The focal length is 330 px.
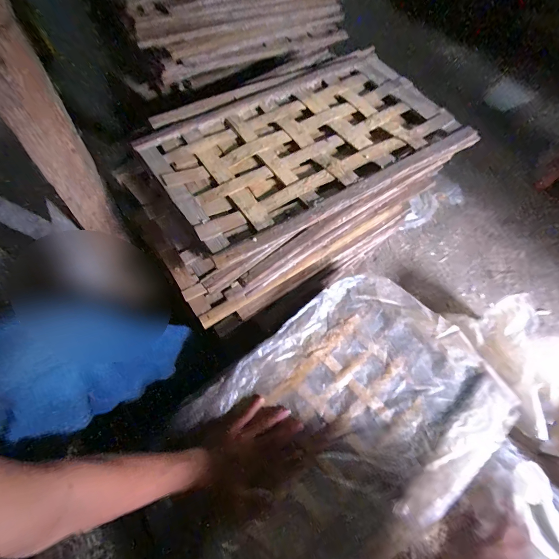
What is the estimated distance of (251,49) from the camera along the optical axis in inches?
33.40

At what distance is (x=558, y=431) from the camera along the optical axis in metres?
0.672

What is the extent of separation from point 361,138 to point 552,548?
83.2cm

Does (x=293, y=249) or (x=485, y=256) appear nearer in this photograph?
(x=293, y=249)

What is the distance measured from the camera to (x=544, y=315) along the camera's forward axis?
920mm

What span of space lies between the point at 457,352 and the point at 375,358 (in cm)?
16.0

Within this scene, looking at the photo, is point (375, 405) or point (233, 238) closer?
point (233, 238)

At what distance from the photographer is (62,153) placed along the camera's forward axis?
57.2 centimetres

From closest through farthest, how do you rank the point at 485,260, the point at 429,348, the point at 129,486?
the point at 129,486 < the point at 429,348 < the point at 485,260

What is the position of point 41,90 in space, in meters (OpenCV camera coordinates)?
(-0.351, -0.279, 0.481)

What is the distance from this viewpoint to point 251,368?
0.619 metres

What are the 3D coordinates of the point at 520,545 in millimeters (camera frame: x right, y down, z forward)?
(297, 328, 402)

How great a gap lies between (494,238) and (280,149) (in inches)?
32.60

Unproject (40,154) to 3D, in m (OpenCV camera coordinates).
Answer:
(-0.401, -0.209, 0.548)

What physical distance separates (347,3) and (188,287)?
93.3cm

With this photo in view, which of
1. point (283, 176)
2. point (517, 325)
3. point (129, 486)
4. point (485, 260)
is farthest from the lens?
point (485, 260)

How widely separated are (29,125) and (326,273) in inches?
26.13

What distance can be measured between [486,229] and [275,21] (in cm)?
89.0

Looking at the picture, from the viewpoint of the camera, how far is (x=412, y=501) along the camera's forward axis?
506 mm

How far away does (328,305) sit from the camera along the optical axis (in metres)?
0.689

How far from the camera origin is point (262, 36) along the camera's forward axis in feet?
2.850

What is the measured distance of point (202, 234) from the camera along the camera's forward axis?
1.684 ft

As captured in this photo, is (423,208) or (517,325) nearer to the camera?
(517,325)
